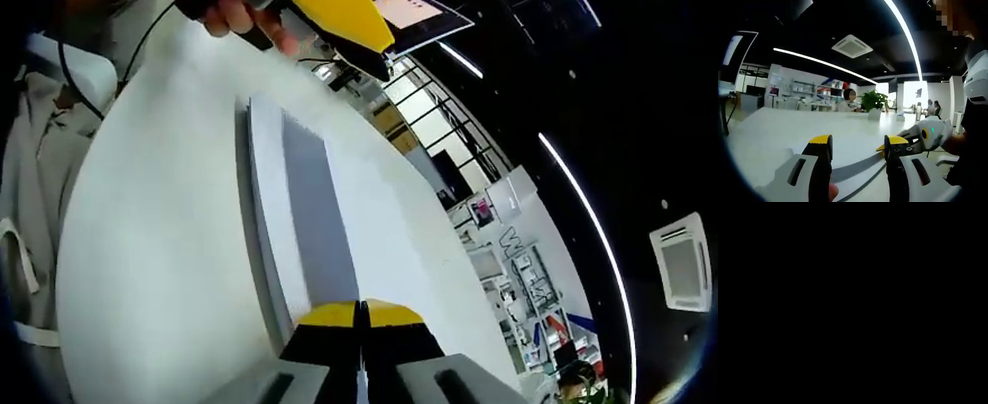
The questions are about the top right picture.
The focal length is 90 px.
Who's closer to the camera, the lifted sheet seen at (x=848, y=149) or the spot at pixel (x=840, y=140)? The lifted sheet seen at (x=848, y=149) is nearer.
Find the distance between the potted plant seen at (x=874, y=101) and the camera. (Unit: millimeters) 925mm, roughly.
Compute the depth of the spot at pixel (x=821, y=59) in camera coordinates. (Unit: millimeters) Depth: 3544mm.
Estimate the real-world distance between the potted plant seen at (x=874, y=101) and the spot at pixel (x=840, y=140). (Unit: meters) About 0.666m, straight-line.
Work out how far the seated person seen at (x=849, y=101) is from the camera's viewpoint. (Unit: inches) That's 71.8in.
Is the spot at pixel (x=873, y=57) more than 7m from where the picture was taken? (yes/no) no
